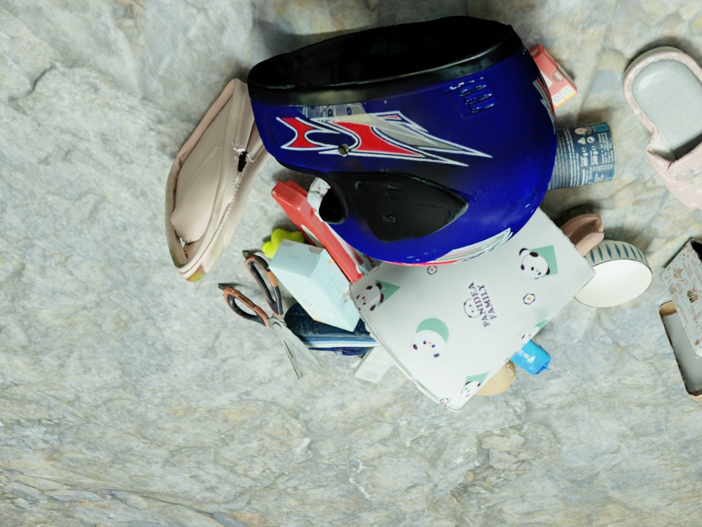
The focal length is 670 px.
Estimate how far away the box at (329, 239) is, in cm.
95.0
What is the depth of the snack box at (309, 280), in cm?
98.6
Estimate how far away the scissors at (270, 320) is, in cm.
105.5
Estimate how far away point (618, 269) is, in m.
0.974
